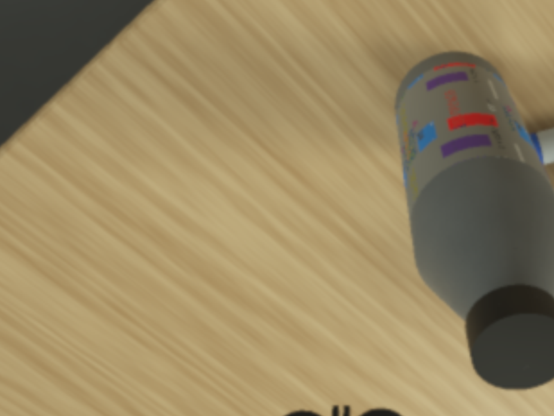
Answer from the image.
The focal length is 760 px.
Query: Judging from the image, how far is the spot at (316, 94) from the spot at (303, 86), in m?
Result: 0.007
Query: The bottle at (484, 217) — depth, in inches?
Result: 9.4
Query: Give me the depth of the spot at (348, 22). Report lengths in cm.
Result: 34.2
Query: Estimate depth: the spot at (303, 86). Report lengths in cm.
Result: 36.1
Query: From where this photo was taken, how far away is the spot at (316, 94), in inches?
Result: 14.3
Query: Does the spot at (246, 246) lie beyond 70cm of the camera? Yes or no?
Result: no
